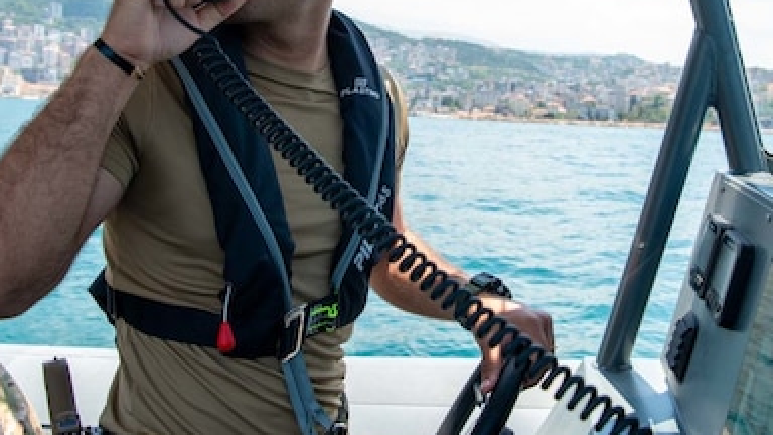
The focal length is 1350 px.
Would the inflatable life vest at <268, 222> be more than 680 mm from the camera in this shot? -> yes
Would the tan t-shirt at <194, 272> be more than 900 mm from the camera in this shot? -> yes
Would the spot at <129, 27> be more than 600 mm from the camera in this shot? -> yes
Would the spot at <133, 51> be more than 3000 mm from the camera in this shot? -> no
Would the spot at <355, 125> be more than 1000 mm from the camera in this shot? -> yes
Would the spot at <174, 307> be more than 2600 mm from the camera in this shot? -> no
